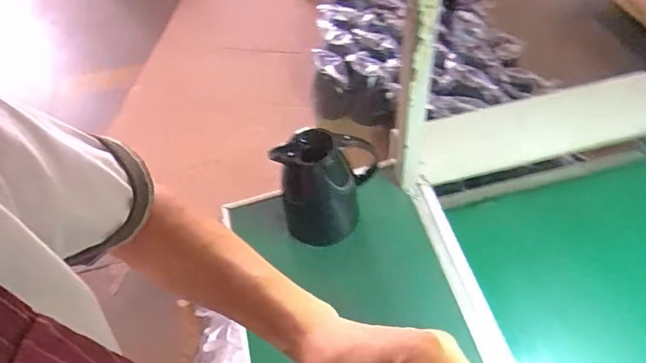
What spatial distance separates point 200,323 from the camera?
1204mm

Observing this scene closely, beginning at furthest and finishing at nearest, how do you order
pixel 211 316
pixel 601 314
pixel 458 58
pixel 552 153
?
pixel 458 58
pixel 211 316
pixel 552 153
pixel 601 314

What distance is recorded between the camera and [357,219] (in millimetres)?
802

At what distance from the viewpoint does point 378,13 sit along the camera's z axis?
1.519 meters

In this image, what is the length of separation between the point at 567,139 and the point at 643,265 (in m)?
0.241

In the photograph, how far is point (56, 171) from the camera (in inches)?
10.25

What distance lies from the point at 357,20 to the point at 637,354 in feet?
3.811

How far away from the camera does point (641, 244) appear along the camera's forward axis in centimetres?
75.4

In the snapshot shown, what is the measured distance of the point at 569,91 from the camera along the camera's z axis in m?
0.942

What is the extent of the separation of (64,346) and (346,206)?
1.953 feet

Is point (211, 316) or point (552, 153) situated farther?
point (211, 316)

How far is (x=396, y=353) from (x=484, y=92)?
3.799ft

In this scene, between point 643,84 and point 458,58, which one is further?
point 458,58

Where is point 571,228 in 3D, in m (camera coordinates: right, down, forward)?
(0.418, 0.079, 0.803)

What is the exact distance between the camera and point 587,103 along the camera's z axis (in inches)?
34.67

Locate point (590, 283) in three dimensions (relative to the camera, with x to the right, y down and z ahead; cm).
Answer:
(43.3, 16.5, 77.0)

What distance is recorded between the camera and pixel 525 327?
2.586 feet

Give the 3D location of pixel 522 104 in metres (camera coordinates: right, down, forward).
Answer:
(0.378, -0.146, 0.905)

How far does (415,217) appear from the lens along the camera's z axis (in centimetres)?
81.9

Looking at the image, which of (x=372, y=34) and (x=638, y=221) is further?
(x=372, y=34)

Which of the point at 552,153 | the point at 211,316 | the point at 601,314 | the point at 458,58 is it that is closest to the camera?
the point at 601,314

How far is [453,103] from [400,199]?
22.28 inches

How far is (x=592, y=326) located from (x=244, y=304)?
64.2 centimetres
